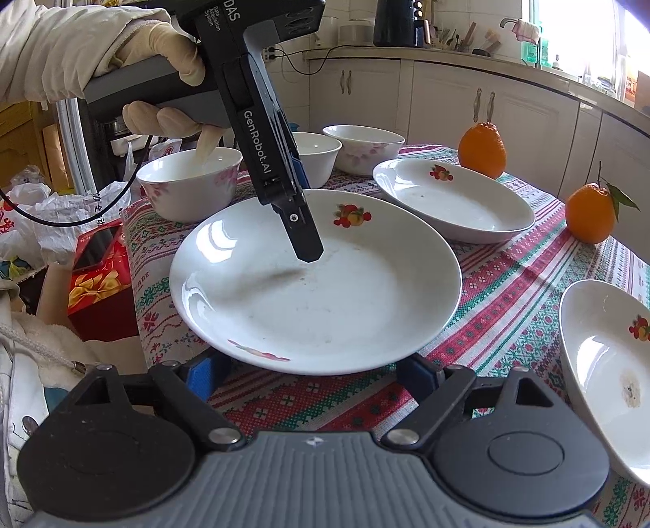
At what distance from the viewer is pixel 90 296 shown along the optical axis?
39.3 centimetres

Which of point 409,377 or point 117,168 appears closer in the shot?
point 409,377

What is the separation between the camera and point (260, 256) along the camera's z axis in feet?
0.634

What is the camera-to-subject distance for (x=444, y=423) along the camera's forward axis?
0.207ft

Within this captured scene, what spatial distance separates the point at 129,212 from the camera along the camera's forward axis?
32.1 cm

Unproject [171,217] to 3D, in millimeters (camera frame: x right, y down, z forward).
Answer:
(-137, -58, 264)

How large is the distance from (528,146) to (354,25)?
1.191 meters

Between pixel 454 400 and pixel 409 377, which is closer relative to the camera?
pixel 454 400

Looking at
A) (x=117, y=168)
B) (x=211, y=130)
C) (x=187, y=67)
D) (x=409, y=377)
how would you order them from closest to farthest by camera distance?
1. (x=409, y=377)
2. (x=187, y=67)
3. (x=211, y=130)
4. (x=117, y=168)

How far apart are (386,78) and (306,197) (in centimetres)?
138.5

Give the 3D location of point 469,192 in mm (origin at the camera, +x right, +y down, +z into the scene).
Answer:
(195, -109, 336)

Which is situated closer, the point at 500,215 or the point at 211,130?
the point at 211,130

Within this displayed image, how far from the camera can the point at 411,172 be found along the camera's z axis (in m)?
0.348

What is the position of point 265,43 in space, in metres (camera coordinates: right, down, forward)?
(-0.036, -0.176, 0.175)

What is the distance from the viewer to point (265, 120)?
132 mm

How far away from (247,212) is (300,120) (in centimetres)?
189.6

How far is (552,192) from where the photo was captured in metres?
0.787

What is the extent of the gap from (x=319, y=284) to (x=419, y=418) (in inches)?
4.88

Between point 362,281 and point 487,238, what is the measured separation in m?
0.128

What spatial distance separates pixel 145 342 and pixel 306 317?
11.0 centimetres

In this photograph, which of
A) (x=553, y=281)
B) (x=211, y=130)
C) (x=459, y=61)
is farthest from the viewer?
(x=459, y=61)

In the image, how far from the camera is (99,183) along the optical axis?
109.7 centimetres

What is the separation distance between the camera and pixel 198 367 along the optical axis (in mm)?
101
